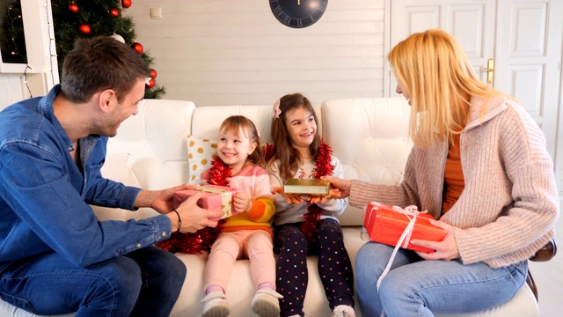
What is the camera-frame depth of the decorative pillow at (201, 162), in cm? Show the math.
Edges: (195, 136), (195, 183)
Real size across the line of sight ≈ 24.0 cm
Size in pixels = 183 - 136 = 47 px
Focal length ≈ 440 px
Distance from the camera = focal length × real size / size in pixels = 440 × 24.0 / 47 = 224.7 cm
